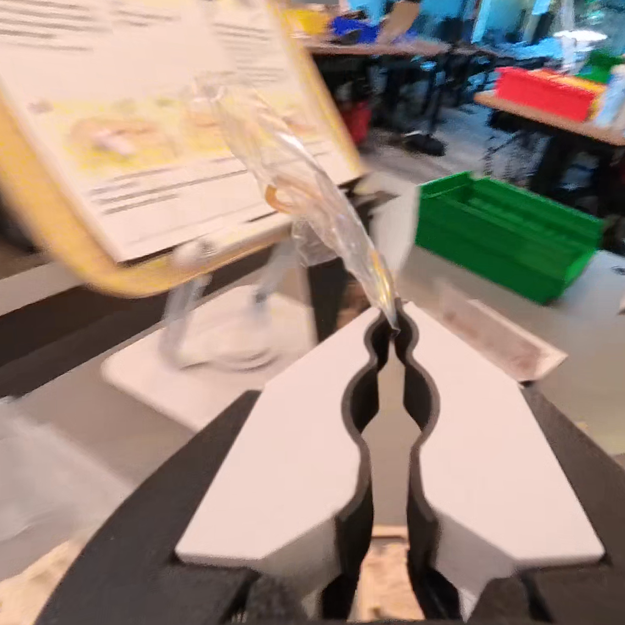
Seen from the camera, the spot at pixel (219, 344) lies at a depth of 0.51 m.
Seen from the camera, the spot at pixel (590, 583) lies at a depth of 0.05 m.
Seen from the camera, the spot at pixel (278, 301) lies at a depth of 0.60 m.
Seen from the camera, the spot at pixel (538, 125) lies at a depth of 1.81 m.
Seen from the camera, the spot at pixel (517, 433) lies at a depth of 0.08 m.
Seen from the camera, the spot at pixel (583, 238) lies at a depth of 0.76 m.
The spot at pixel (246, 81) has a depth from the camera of 0.44 m.
